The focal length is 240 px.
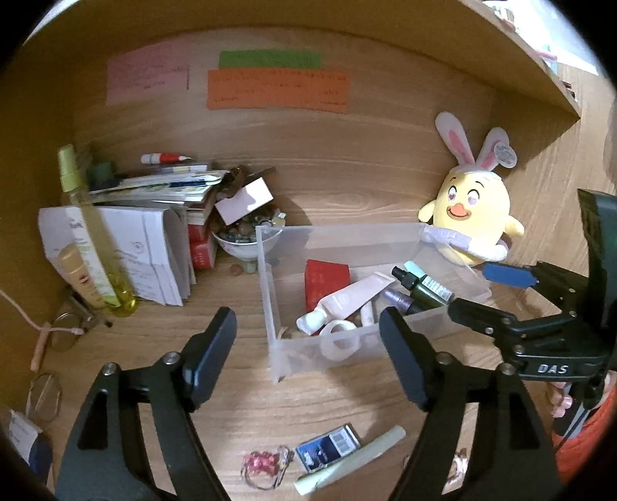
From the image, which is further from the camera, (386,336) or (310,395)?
(310,395)

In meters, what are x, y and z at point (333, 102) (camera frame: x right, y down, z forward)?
(0.038, -0.218, 0.303)

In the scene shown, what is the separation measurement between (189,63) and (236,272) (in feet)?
1.04

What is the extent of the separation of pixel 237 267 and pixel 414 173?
0.35m

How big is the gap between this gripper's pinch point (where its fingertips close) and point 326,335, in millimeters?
53

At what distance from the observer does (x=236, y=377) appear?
0.20 m

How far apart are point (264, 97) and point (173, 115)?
5.43 inches

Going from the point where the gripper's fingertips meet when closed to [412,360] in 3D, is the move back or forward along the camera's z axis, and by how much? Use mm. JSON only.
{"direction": "back", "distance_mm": 55}

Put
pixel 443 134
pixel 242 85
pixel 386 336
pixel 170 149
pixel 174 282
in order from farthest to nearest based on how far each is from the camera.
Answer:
pixel 443 134, pixel 170 149, pixel 242 85, pixel 174 282, pixel 386 336

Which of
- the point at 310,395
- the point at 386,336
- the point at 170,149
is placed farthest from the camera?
the point at 170,149

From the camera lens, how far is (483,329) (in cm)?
11.6

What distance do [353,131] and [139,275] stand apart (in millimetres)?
366

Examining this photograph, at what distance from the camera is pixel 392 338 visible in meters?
0.10

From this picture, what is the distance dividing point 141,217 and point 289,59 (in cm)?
27.9

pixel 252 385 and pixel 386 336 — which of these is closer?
pixel 386 336

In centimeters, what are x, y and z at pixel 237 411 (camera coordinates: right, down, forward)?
(-6.5, 15.0, 17.4)

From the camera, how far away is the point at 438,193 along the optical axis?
430mm

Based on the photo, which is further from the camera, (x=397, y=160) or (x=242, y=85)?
(x=397, y=160)

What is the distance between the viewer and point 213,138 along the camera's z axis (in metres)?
0.30

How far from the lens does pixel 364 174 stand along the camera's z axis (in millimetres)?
383

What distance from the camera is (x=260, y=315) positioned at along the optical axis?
27.0 centimetres

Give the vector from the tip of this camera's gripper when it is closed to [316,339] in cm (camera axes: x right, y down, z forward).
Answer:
(0.6, 3.3, 3.8)

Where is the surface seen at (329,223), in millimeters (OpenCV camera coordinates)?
(37, -47, 426)

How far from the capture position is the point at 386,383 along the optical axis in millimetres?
208

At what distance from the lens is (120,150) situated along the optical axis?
0.27m

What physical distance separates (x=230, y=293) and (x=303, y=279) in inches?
3.97

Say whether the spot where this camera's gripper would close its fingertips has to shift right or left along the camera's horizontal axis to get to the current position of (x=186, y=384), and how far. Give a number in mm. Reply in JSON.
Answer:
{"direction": "left", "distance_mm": 41}
